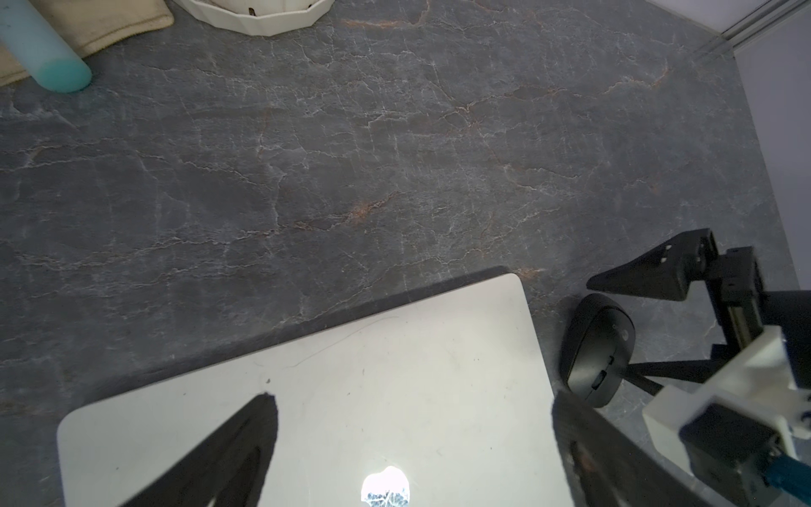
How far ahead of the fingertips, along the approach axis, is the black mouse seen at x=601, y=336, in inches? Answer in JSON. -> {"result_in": 5.1}
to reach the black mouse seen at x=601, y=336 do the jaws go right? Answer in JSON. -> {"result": true}
